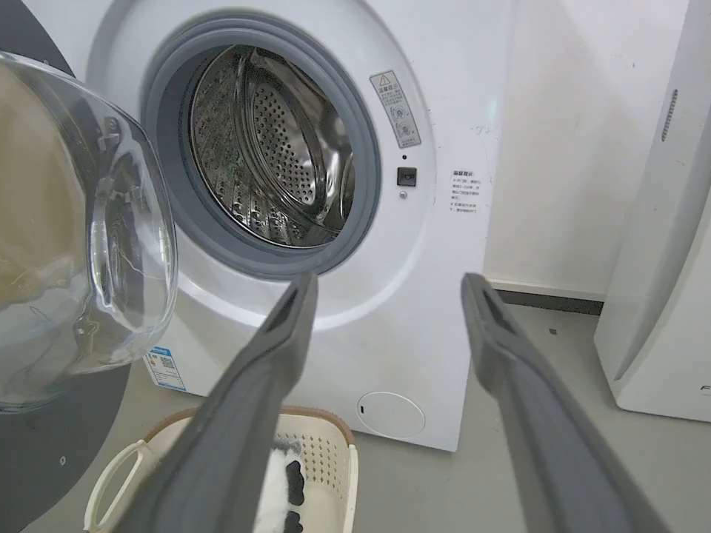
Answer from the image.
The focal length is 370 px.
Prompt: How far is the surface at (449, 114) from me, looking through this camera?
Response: around 352 mm

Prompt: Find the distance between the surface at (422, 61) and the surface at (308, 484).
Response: around 587 mm

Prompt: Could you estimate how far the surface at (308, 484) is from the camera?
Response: around 556 mm

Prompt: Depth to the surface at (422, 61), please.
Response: around 339 mm

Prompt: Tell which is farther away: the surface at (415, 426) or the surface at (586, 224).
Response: the surface at (586, 224)

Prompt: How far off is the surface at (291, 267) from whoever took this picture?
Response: around 527 mm

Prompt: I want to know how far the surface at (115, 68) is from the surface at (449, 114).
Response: around 431 mm

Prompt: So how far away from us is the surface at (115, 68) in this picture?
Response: around 473 mm

